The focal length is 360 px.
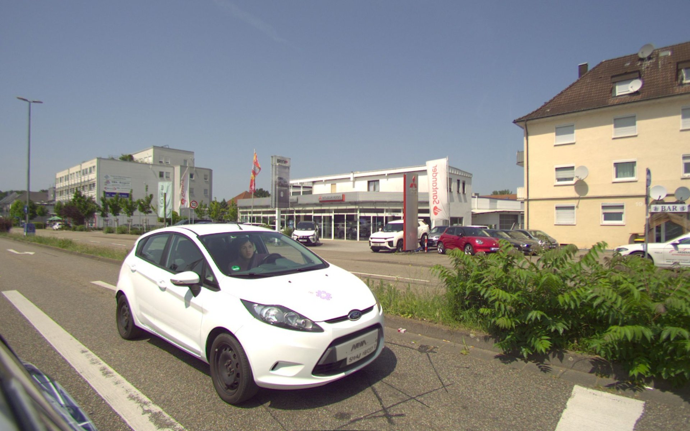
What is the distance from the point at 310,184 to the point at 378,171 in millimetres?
12048

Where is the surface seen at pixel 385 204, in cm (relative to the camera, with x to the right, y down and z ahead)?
(396, -86, 3138)

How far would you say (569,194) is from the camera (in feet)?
83.5

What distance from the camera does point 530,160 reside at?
89.2 feet

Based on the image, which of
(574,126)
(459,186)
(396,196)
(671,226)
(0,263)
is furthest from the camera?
(459,186)

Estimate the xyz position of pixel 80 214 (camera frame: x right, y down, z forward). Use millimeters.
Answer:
(-41737, -3, 57710)

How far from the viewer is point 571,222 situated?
83.4 ft

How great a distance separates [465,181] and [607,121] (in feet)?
46.6

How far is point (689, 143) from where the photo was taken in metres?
21.4

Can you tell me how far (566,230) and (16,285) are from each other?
2928 centimetres

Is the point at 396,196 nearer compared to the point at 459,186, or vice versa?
the point at 396,196

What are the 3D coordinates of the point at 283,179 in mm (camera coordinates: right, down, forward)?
(-4235, -2564, 26840)

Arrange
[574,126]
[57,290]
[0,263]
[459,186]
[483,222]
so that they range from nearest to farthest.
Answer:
1. [57,290]
2. [0,263]
3. [574,126]
4. [459,186]
5. [483,222]

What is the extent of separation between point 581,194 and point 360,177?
64.9 ft

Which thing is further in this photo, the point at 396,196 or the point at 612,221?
the point at 396,196

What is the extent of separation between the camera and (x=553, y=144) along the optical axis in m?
26.2

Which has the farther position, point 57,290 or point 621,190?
point 621,190

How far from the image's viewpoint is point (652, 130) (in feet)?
73.8

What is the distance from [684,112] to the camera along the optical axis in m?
21.6

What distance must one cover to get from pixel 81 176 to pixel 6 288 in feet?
289

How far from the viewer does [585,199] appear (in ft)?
81.4

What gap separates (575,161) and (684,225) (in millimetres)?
7062

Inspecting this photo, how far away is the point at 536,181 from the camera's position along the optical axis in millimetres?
26913
